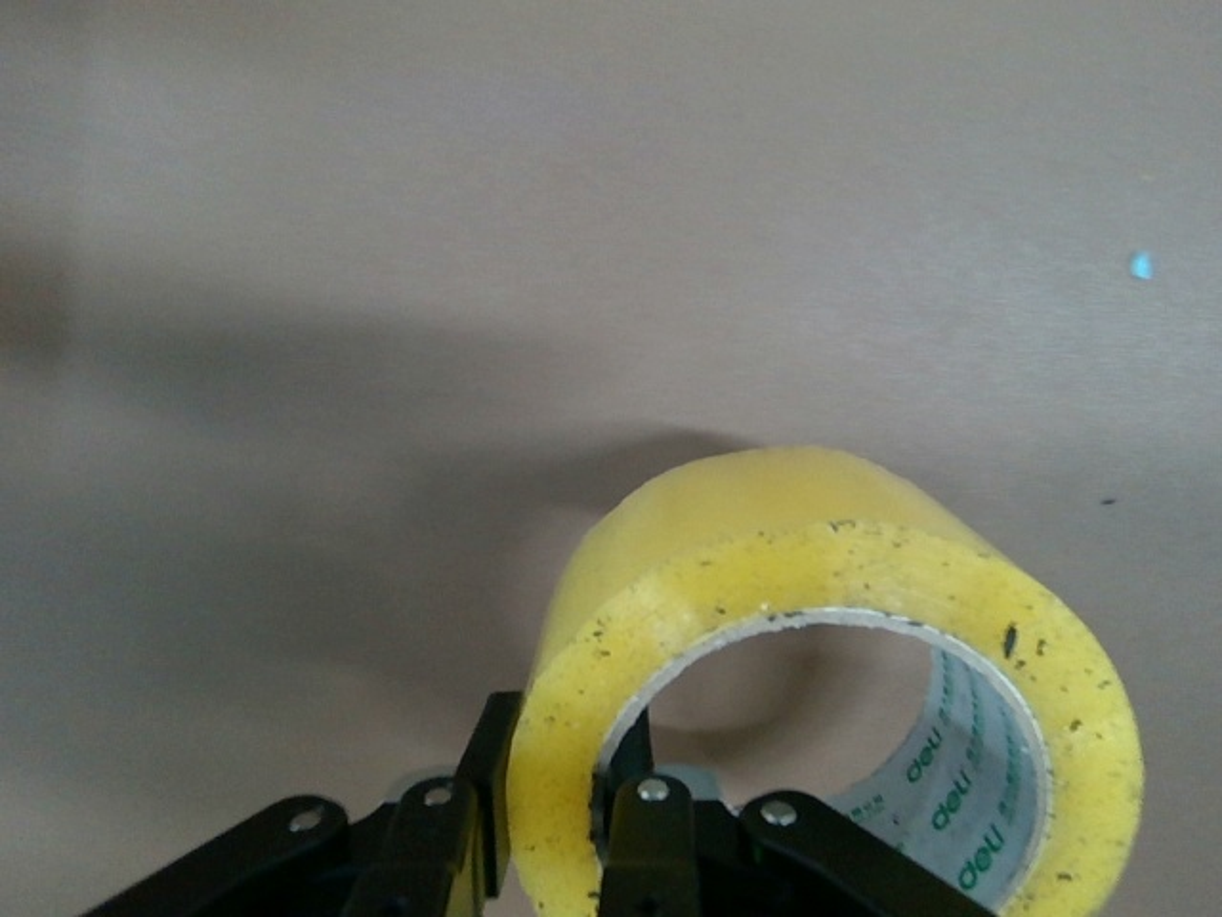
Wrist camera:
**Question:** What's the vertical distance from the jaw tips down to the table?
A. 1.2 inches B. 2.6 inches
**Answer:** B

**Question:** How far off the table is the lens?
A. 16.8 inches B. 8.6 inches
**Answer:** B

